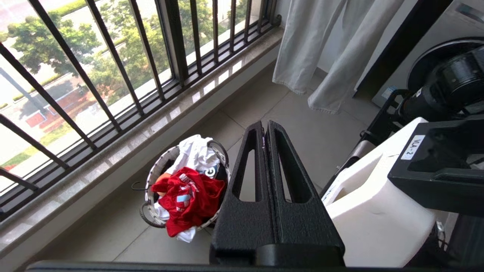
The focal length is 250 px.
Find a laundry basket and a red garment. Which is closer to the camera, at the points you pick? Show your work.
Laundry basket: at (168, 156), depth ≈ 112.7 cm
Red garment: at (192, 190), depth ≈ 94.3 cm
Comparison: 94.3 < 112.7
Closer: red garment
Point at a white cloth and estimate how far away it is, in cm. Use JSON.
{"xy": [313, 15], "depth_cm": 91.9}
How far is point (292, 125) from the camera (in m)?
1.67
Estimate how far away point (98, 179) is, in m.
1.11
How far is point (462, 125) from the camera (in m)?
0.25
